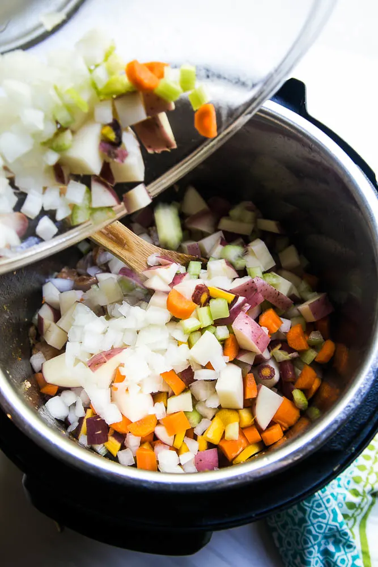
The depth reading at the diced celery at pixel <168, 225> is 46.0cm.
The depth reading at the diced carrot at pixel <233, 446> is 39.6cm.
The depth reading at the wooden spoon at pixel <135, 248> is 42.8cm.
